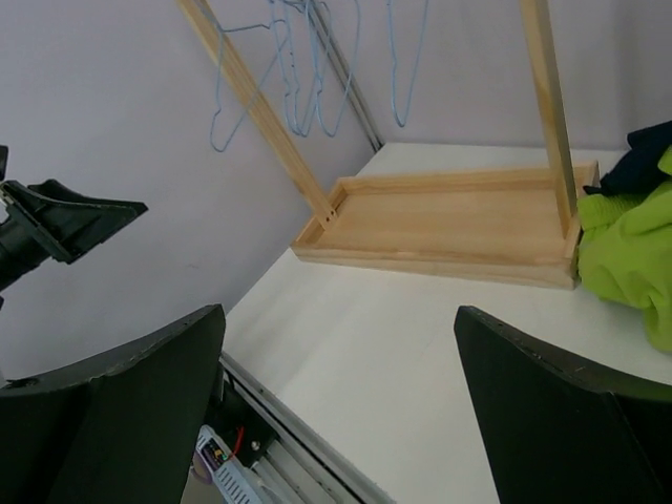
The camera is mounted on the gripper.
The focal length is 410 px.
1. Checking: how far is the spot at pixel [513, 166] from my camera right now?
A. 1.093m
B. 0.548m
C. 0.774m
C
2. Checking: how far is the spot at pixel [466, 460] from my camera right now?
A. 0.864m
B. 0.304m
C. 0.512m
C
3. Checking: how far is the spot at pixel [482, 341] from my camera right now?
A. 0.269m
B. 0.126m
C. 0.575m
B
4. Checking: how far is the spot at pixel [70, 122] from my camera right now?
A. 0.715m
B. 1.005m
A
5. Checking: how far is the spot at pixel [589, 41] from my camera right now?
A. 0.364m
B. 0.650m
B
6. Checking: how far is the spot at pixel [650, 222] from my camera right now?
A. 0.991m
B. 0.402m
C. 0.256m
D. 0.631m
B
